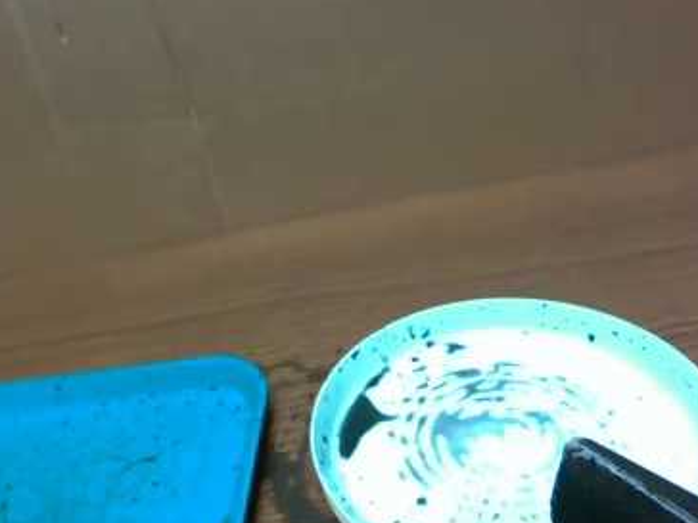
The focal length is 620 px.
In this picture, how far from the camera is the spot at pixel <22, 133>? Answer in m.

Approximately 0.593 meters.

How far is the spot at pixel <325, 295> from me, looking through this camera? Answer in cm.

Approximately 49.6 centimeters.

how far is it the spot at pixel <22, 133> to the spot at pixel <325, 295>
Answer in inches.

Approximately 14.4 inches.

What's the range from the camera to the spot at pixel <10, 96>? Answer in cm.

Approximately 57.6 centimeters.

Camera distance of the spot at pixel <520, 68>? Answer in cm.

Approximately 56.7 centimeters.

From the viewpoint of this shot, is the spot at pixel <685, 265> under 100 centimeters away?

Yes.

